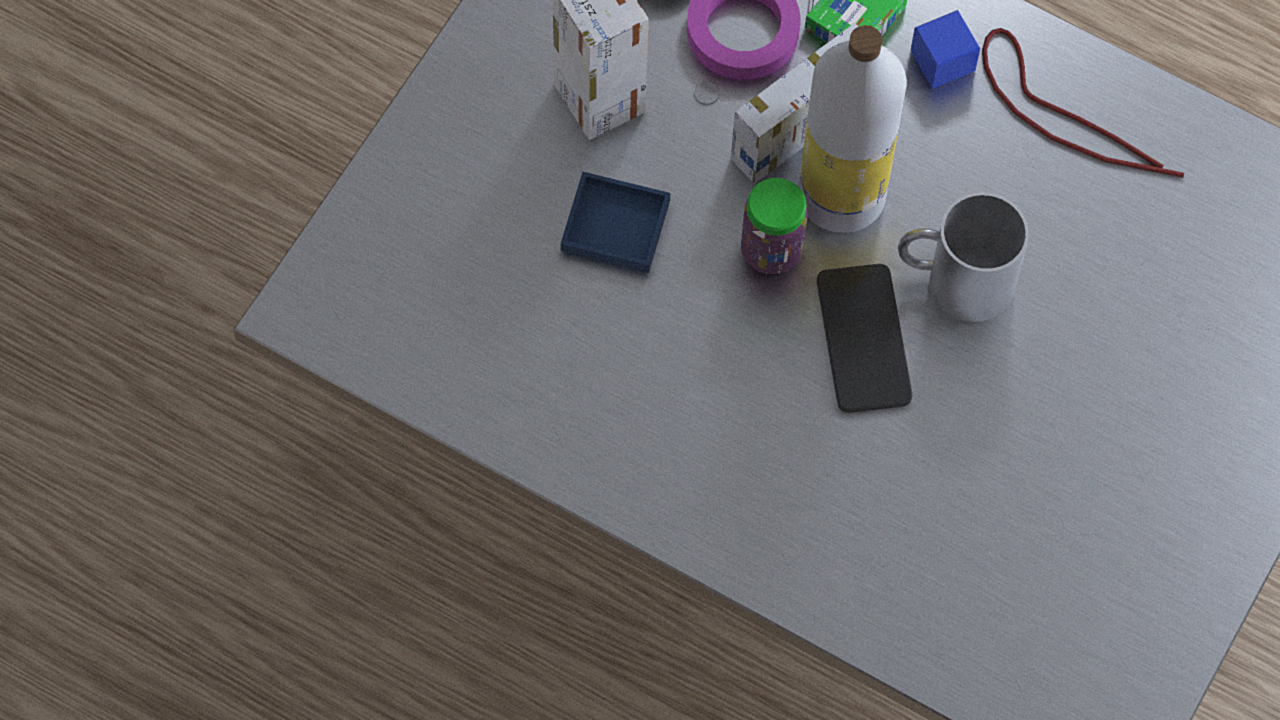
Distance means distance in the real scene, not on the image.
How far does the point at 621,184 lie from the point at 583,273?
9.9 cm

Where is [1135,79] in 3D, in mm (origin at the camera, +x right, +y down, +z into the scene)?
(503, -285, 3484)

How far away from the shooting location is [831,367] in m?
3.34

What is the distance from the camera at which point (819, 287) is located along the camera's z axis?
337.4 centimetres

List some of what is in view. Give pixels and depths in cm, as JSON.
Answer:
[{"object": "coin", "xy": [706, 93], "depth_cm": 346.6}]

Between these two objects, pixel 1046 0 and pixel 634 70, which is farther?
pixel 1046 0

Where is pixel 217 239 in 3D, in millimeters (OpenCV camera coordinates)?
(-502, -143, 4078)

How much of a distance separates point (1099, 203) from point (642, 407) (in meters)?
0.51

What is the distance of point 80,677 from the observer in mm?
3852

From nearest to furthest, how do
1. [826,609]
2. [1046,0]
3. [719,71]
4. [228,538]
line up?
1. [826,609]
2. [719,71]
3. [228,538]
4. [1046,0]

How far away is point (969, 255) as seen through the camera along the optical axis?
339.5 centimetres

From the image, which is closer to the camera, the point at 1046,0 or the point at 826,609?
the point at 826,609

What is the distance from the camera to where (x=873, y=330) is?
3.35 m

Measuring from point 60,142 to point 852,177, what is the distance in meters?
1.23

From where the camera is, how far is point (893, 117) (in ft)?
10.55

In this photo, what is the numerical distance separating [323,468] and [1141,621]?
110.9cm

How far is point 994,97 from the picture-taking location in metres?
3.47

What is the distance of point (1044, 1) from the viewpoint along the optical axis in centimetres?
423.0
